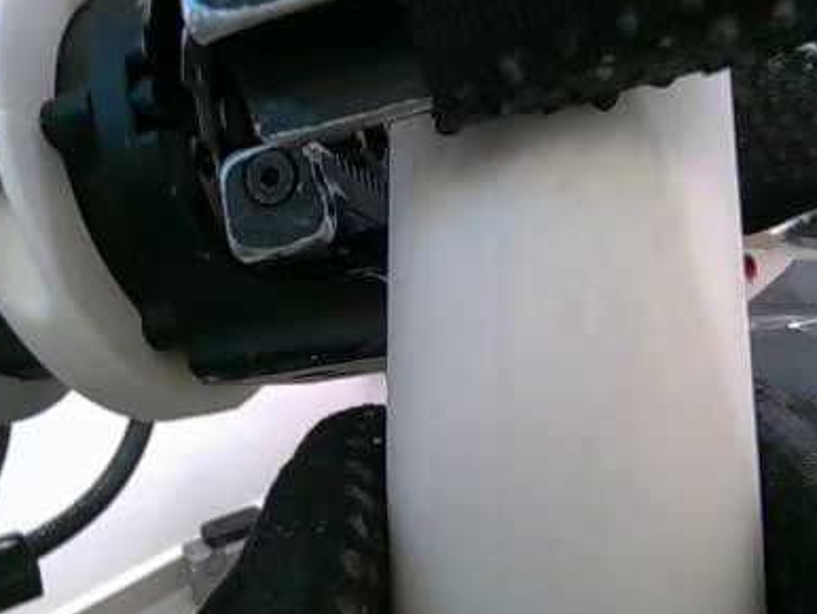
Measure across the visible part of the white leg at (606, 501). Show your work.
Real size: about 3.0 cm
Edges: (390, 501), (756, 501)
Apparent size = 756 - 390 = 366 px
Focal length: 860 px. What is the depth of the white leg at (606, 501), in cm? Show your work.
Depth = focal length * real size / apparent size = 860 * 3.0 / 366 = 7.0 cm
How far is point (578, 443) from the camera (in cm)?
6.7
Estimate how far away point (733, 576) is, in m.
0.068
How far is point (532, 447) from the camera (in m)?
0.068
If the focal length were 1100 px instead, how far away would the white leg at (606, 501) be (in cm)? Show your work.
Depth = focal length * real size / apparent size = 1100 * 3.0 / 366 = 9.0 cm
